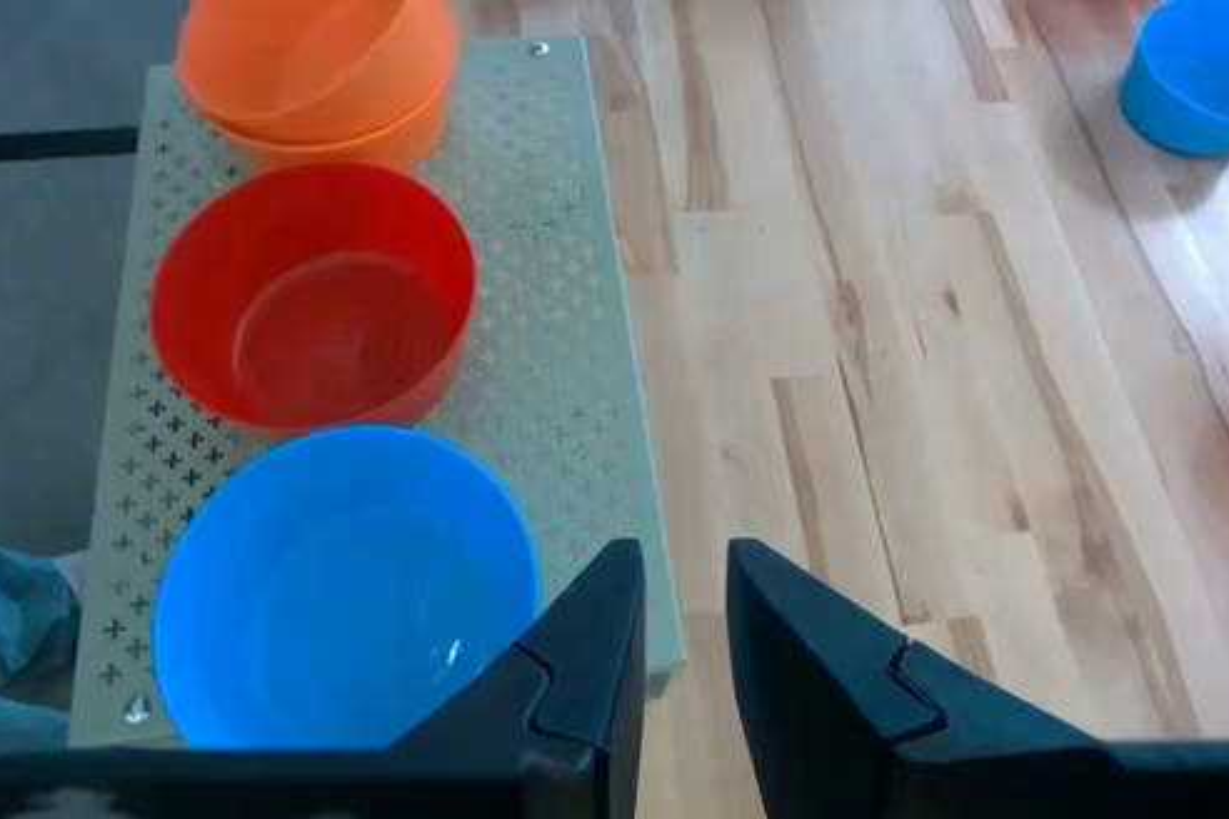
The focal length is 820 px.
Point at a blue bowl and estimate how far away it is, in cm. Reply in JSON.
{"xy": [348, 595], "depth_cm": 28.9}
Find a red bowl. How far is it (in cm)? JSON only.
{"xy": [315, 273], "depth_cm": 34.7}
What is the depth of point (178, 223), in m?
0.362
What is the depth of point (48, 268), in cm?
145.6
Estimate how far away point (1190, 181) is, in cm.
56.9
